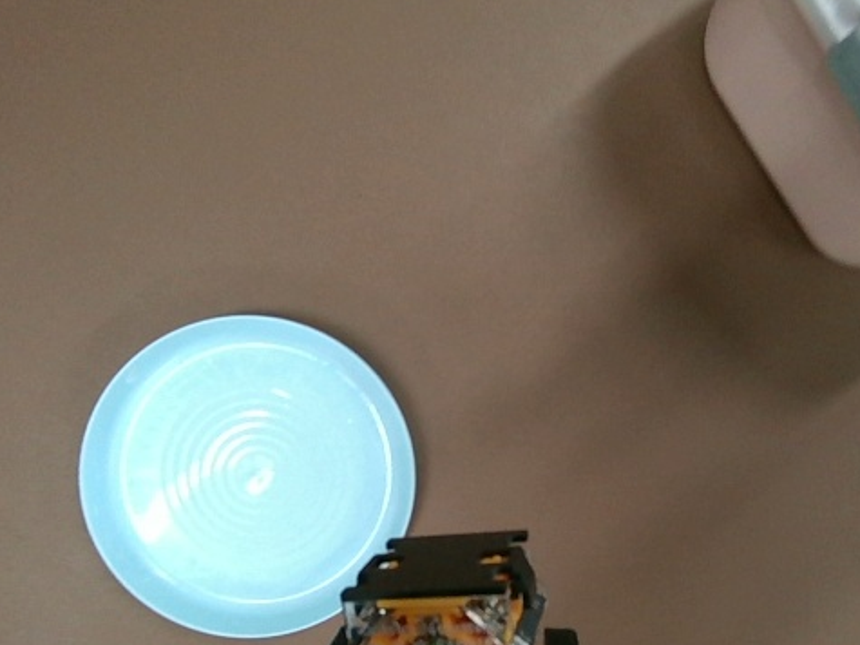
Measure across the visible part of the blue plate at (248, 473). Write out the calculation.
True size ≈ 18.6 cm
Edge pixels: (138, 599), (349, 348)
Size in the image = √((349 − 138)² + (599 − 348)²) = 328 px
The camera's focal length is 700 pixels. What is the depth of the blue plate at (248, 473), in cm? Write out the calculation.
Distance from the camera = focal length × true size / size in the image = 700 × 18.6 / 328 = 39.7 cm
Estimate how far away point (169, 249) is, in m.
0.399
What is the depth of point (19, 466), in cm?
39.7
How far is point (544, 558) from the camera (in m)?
0.445
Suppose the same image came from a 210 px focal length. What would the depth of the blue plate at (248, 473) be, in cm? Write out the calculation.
Distance from the camera = focal length × true size / size in the image = 210 × 18.6 / 328 = 11.9 cm
